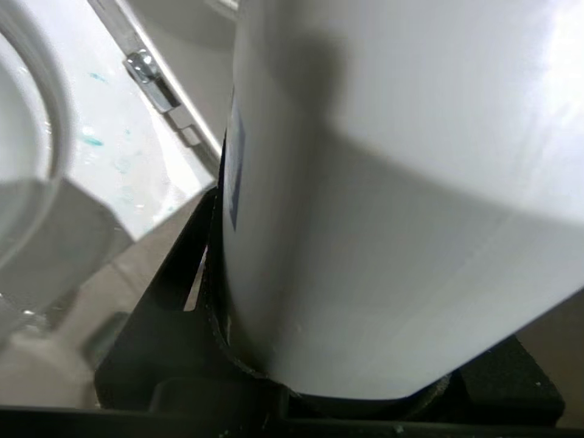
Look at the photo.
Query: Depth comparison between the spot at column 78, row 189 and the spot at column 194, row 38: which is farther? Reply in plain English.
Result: The more distant is the spot at column 78, row 189.
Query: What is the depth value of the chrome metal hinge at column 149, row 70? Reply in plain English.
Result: It's roughly 0.342 meters from the lens.
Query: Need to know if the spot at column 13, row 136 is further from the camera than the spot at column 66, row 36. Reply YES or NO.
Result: YES
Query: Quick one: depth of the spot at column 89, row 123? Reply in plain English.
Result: It's roughly 0.333 meters from the lens.
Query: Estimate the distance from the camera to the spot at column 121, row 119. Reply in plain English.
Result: Its depth is about 0.350 meters.
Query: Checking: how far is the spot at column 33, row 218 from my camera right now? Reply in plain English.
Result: Estimated at 0.362 meters.
